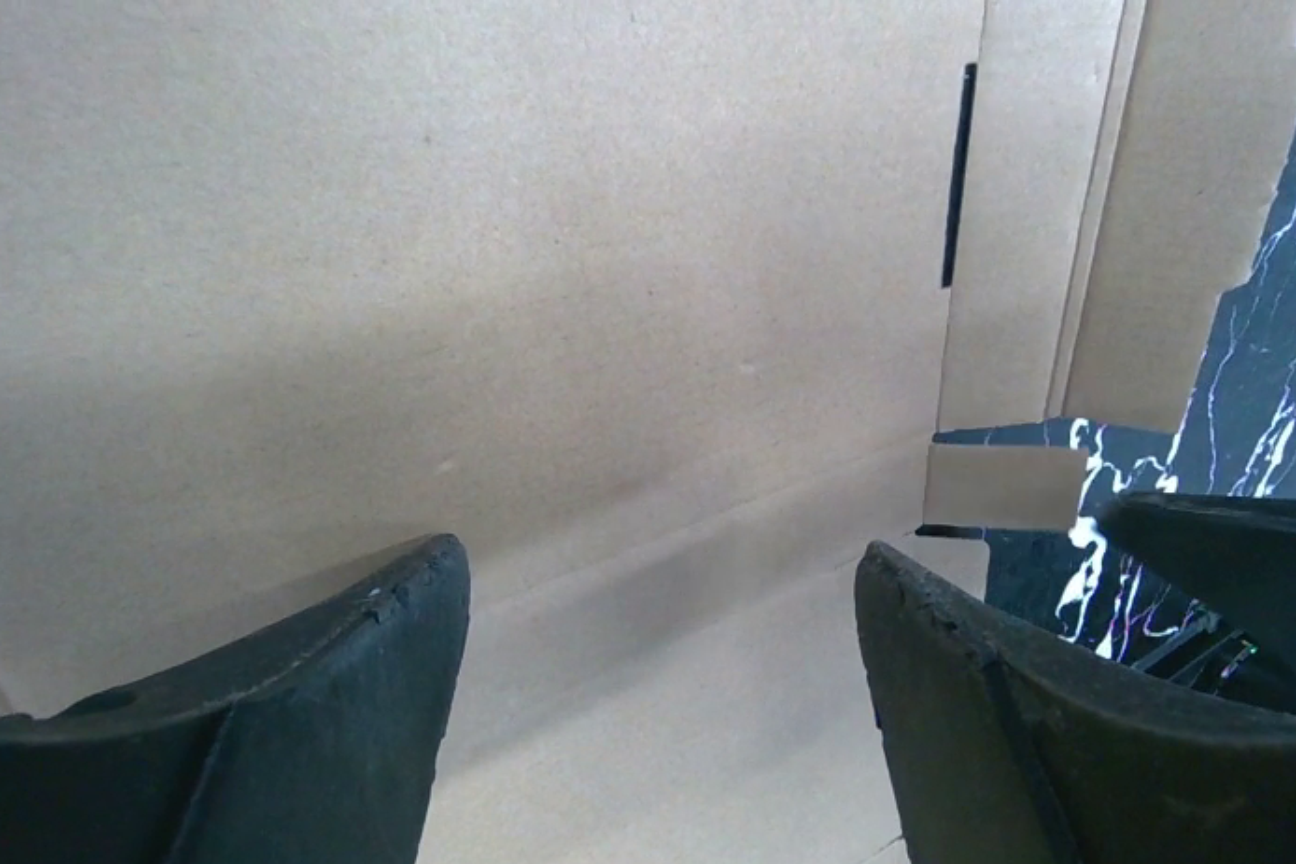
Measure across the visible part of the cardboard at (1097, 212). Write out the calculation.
Real size: about 6.2 cm
Endpoints: (966, 196), (1259, 232)
Apparent size = sqrt((1259 - 966)^2 + (232 - 196)^2) = 295 px
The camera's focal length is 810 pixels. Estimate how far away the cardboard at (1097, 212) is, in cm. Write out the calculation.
Depth = focal length * real size / apparent size = 810 * 6.2 / 295 = 17.0 cm
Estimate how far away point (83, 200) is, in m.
0.10
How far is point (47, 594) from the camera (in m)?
0.12
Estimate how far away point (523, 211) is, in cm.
13.3
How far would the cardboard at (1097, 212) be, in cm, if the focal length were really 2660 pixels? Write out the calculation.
Depth = focal length * real size / apparent size = 2660 * 6.2 / 295 = 55.9 cm
